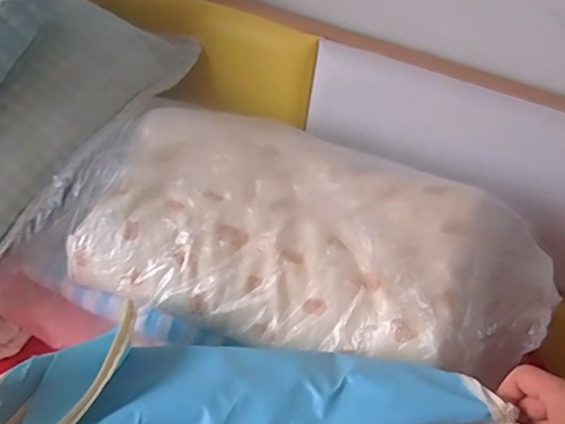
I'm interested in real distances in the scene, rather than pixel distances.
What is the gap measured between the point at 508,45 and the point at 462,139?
0.13 m

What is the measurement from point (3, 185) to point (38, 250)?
0.09 meters

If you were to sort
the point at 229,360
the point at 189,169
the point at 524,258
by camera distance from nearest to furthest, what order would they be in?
the point at 229,360
the point at 524,258
the point at 189,169

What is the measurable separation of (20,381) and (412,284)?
37.6 cm

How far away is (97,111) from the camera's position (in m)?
0.72

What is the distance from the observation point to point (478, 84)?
0.67 meters

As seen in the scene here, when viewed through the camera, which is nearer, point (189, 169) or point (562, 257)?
point (189, 169)

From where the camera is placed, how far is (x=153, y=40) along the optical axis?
0.76 metres

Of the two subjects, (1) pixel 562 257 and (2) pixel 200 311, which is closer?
(2) pixel 200 311

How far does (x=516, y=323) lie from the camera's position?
1.700 feet

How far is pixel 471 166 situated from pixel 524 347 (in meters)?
0.27

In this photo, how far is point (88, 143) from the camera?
27.40 inches

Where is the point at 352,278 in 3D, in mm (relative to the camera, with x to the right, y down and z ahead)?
(75, 71, 590)

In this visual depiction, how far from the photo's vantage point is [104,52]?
726mm

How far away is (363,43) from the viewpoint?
72.2cm

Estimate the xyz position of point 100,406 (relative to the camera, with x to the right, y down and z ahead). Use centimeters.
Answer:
(-15.9, 16.9, 47.9)

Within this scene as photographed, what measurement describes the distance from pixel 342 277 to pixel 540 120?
12.03 inches

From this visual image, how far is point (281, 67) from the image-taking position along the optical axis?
2.454 feet

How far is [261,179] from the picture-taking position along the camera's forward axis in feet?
2.13

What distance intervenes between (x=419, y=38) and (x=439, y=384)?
0.48m

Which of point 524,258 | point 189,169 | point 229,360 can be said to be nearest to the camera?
point 229,360

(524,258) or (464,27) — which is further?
(464,27)

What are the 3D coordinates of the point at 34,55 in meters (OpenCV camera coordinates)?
(-0.309, -0.194, 0.690)
